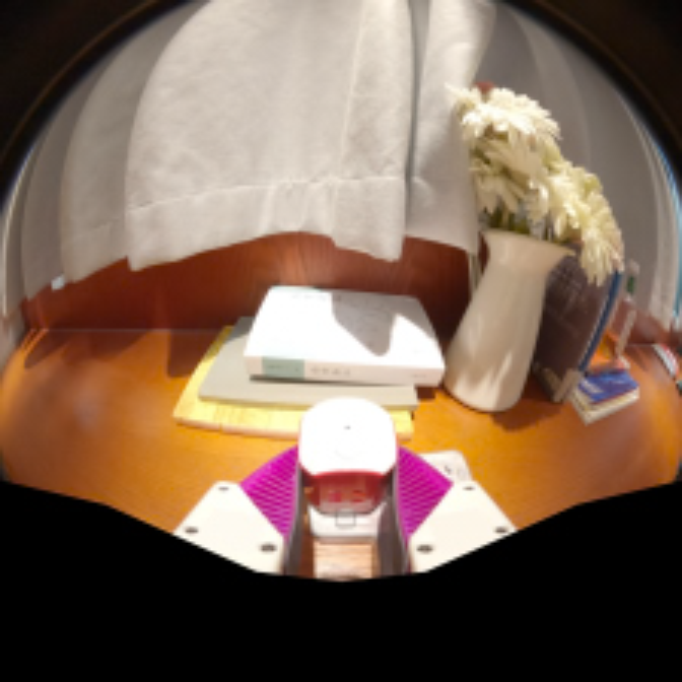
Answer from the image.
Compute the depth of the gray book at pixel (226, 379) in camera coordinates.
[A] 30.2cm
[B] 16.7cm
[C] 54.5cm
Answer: [A] 30.2cm
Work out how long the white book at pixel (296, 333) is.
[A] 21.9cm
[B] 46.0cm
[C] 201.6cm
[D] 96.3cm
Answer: [A] 21.9cm
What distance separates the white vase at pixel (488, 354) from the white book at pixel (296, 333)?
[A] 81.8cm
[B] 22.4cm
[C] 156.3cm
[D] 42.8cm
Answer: [B] 22.4cm
